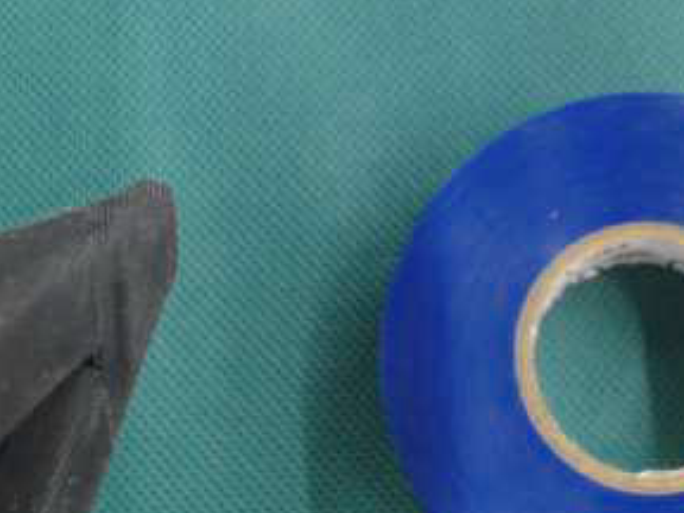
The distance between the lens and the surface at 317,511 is 0.226 m.
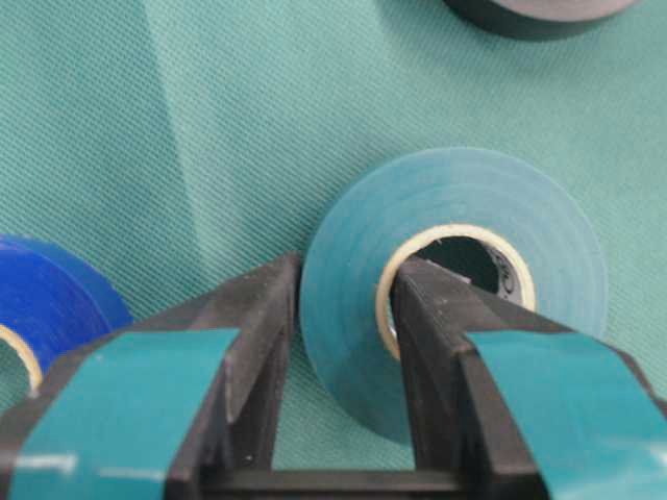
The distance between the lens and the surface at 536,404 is 0.077 m.
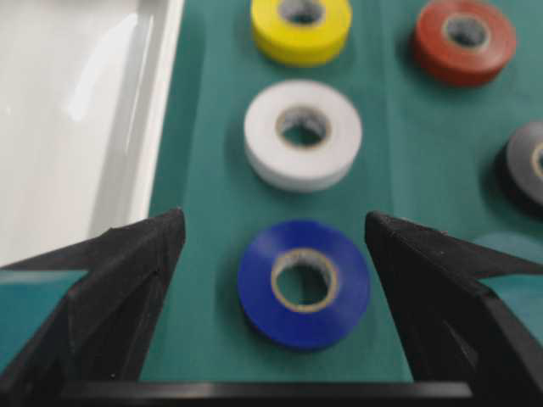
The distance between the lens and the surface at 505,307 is 0.089 m.
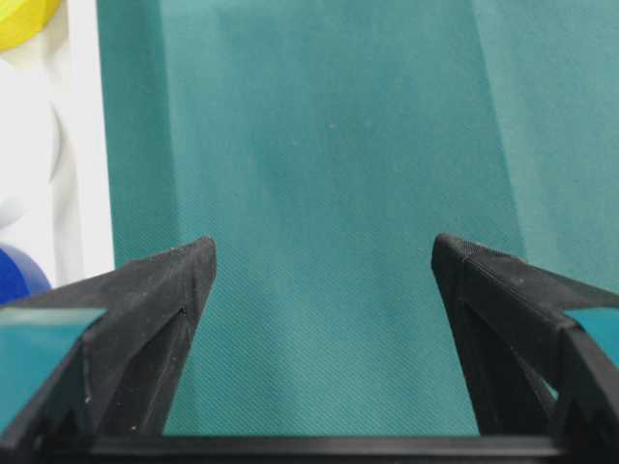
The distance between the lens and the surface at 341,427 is 0.231 m.
